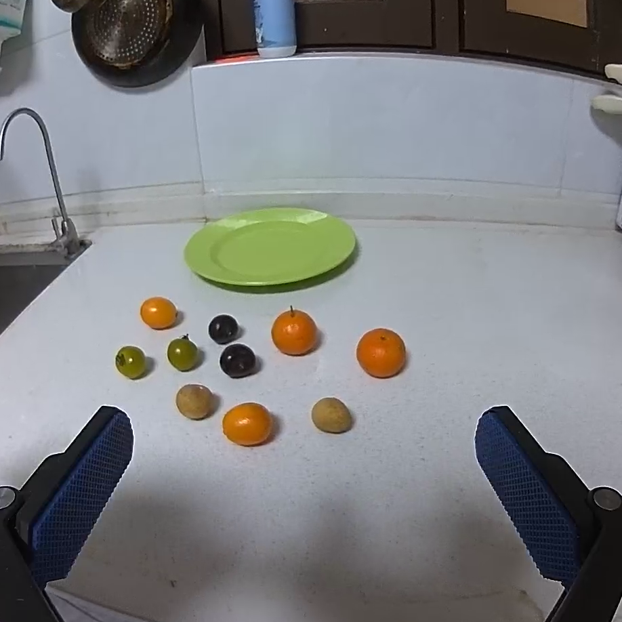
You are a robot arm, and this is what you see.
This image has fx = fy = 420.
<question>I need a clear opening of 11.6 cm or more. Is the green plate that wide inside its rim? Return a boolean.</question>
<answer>true</answer>
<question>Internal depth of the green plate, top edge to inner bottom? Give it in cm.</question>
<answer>1.7</answer>
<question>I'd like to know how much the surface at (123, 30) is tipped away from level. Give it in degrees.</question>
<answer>87</answer>
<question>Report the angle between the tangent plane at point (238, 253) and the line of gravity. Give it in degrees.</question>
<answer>87</answer>
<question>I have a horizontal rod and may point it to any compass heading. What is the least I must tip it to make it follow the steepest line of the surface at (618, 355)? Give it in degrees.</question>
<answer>0</answer>
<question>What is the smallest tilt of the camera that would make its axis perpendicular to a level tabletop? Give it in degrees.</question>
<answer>56</answer>
